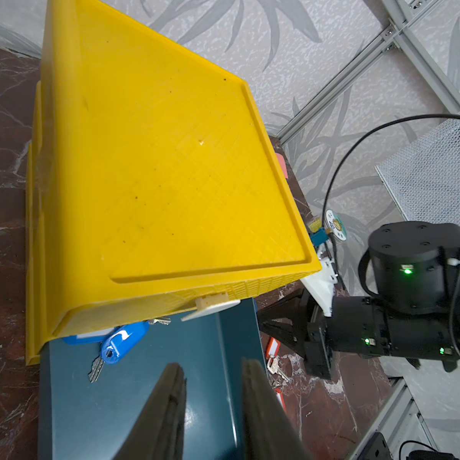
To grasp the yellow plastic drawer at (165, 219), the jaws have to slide left.
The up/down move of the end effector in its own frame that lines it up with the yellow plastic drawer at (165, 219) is 1.1 in up.
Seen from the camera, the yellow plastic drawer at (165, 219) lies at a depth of 5.6 in.
